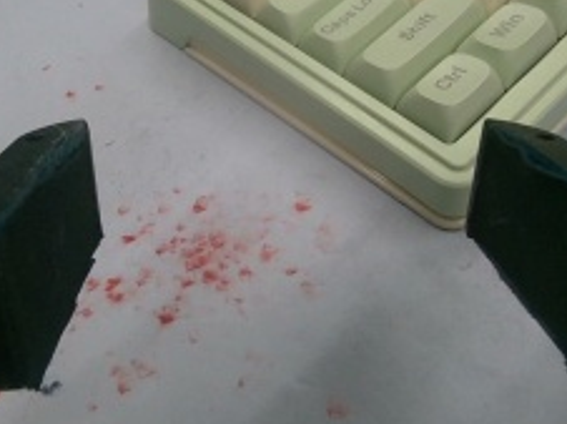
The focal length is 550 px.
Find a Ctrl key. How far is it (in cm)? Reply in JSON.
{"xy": [457, 91], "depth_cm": 13.6}
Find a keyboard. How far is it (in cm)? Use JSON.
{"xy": [410, 13], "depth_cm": 15.4}
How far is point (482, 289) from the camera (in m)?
0.137
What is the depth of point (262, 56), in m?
0.166
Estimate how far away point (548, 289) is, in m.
0.087
